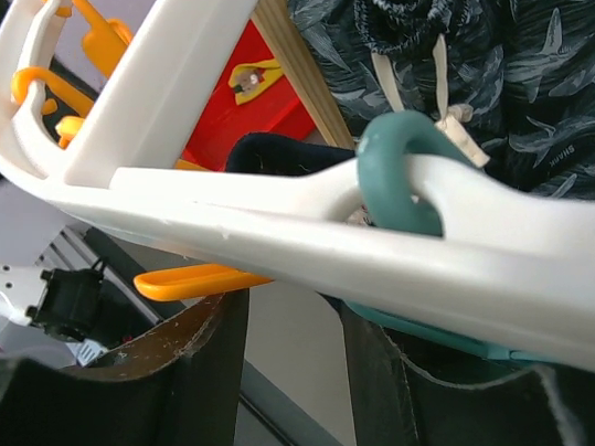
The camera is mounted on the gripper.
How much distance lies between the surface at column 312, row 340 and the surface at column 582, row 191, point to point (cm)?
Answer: around 31.9 cm
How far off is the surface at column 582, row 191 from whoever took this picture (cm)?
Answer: around 37.2 cm
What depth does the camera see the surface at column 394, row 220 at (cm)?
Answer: around 6.9 cm
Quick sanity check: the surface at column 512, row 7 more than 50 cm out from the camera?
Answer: no
